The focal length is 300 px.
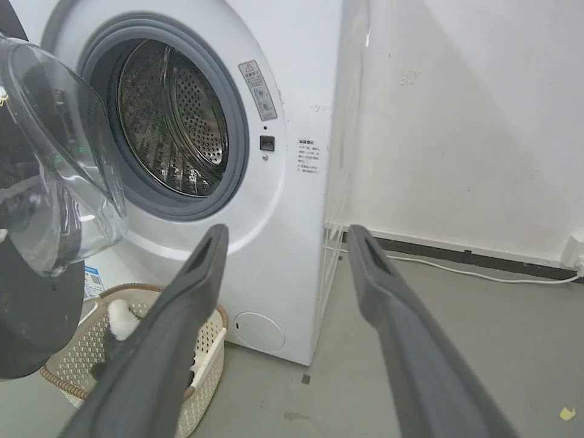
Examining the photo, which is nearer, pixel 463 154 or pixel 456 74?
pixel 456 74

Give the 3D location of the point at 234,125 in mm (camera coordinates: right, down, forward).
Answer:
(-86, -140, 440)

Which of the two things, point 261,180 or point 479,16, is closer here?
point 261,180

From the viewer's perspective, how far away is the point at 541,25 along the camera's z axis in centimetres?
67.4

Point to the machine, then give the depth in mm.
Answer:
[293, 243], 486 mm

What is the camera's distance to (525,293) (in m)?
0.876

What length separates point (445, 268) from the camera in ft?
3.165

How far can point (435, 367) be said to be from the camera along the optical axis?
62 millimetres

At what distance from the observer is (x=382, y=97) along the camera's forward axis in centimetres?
84.2

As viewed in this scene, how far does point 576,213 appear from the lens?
83.3 cm

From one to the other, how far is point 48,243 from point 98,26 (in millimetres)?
360

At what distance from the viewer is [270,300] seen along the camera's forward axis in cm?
56.0

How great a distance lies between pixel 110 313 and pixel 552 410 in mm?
896

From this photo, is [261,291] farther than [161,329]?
Yes

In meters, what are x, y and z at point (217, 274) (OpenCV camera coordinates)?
(-0.024, 0.018, 0.094)

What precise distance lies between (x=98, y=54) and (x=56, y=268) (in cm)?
36.3

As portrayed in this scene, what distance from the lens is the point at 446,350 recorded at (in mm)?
65

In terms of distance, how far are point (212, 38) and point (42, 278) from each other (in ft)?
1.164
